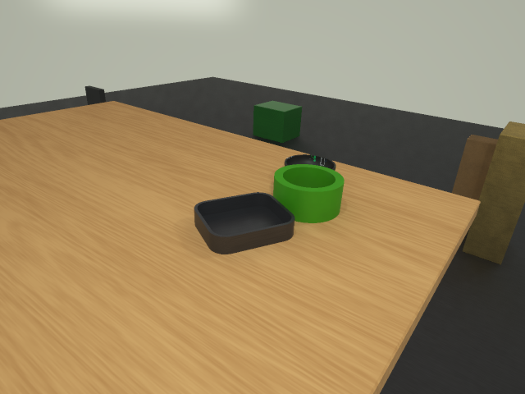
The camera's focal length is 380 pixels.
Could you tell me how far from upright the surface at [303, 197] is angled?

0 deg

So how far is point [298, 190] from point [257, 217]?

6.8 centimetres

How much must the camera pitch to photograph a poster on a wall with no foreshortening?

26 deg

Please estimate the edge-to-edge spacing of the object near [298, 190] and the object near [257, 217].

0.4 centimetres

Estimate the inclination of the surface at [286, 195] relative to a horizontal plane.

90 deg

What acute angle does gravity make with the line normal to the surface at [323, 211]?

90 deg

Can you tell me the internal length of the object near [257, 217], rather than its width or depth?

10.7 centimetres

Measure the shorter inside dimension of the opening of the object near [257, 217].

9.0 centimetres

